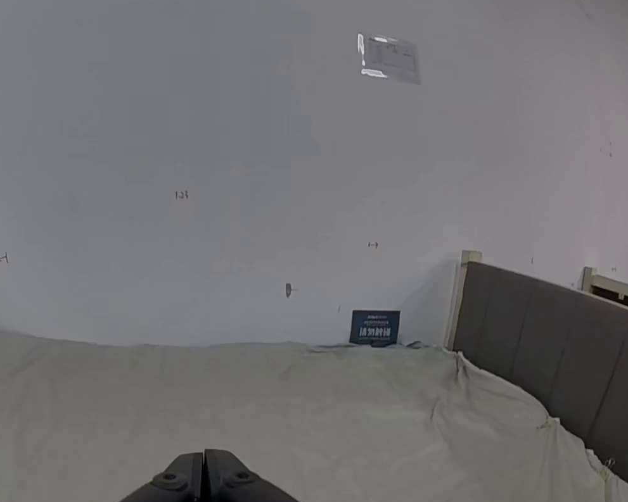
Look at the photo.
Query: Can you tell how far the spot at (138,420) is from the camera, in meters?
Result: Measured from the camera, the spot at (138,420) is 0.575 meters away.
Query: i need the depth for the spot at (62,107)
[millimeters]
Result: The spot at (62,107) lies at roughly 901 millimeters from the camera.
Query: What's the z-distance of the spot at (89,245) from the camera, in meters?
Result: Looking through the camera, the spot at (89,245) is about 0.967 meters away.
